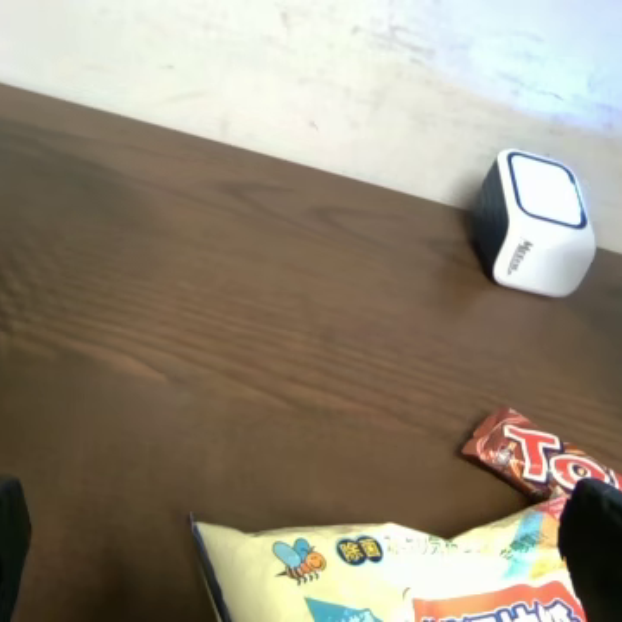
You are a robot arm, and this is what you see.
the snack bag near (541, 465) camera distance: 32 cm
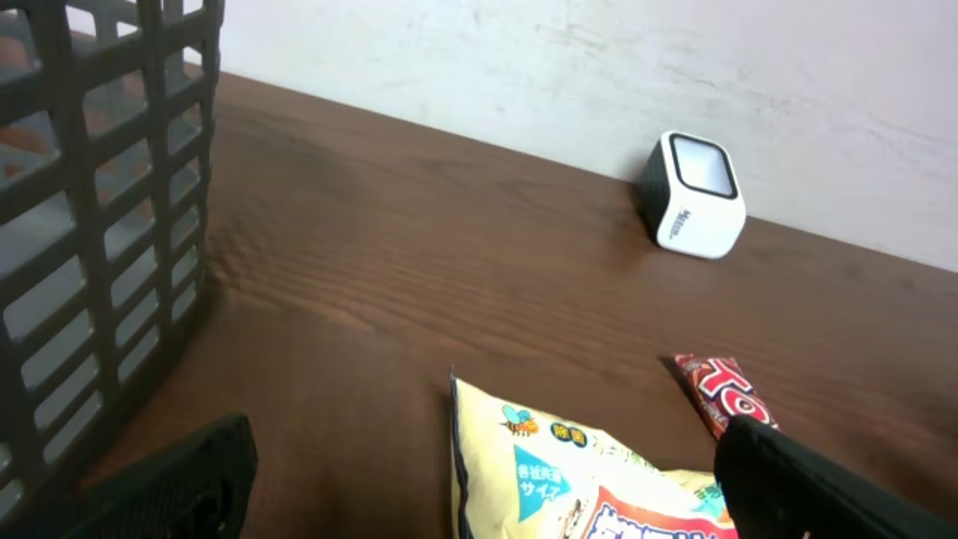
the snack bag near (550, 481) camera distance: 20 cm
